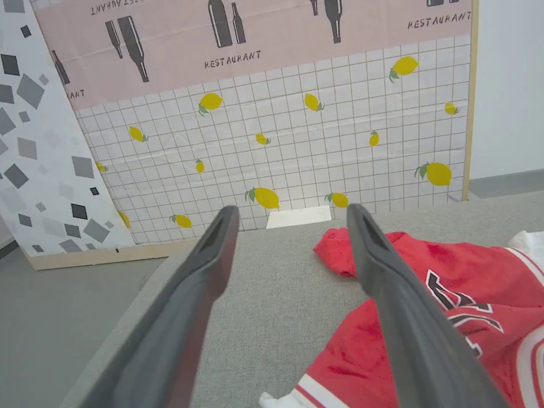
Which is the closer of the two, point 525,297 or point 336,223?
point 525,297
Depth-wise, which is further back, point 117,378 or point 126,150?
point 126,150
Depth to point 450,146, please. Give it in centimeters.
84.8
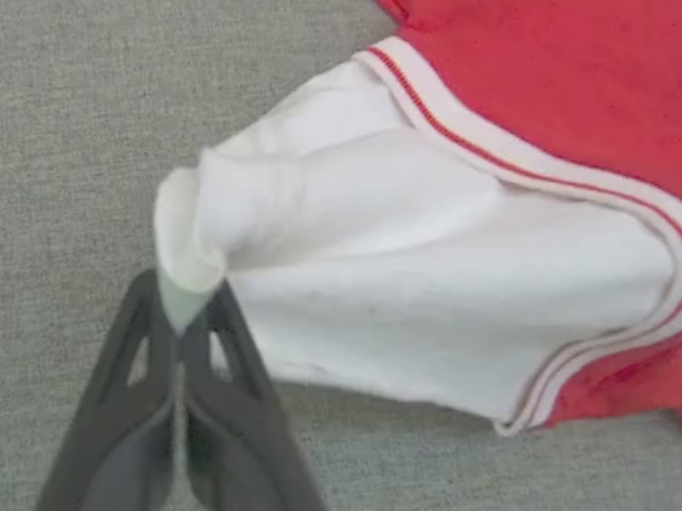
Depth-wise, which is further back, point 390,262 or point 40,165?
point 40,165
Depth to point 415,338, please. Give it in centimeters.
15.9
